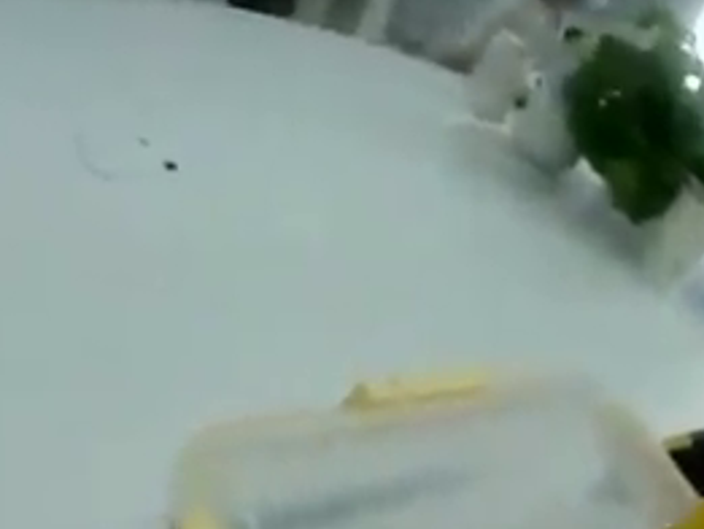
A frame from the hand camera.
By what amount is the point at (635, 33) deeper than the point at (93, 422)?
40.8 cm
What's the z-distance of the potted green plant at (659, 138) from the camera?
57.6 cm
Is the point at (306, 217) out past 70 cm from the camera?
no
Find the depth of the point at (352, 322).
30.0 cm
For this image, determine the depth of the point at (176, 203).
32.7 cm
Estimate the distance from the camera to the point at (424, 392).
18.7 cm
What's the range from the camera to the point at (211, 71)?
55.3 cm
